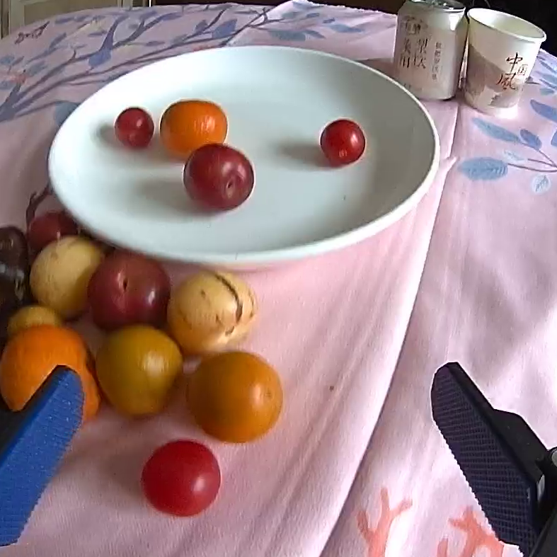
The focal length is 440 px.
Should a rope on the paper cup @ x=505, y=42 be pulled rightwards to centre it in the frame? No.
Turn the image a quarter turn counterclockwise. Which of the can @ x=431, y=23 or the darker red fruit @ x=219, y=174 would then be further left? The can.
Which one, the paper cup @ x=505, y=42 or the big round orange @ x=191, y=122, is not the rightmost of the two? The big round orange.
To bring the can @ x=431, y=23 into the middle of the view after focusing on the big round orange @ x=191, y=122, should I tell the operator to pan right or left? Right.
